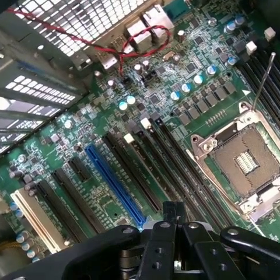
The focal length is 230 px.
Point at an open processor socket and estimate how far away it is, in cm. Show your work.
Pixel: (247, 164)
Opposite edges: (222, 128), (274, 203)
Apparent size = sqrt((274 - 222)^2 + (203 - 128)^2) = 91 px
Actual size ≈ 8.4 cm
Depth = focal length * actual size / apparent size = 230 * 8.4 / 91 = 21.2 cm
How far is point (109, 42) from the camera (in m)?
0.201
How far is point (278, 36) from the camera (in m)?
0.214
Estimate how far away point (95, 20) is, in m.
0.162
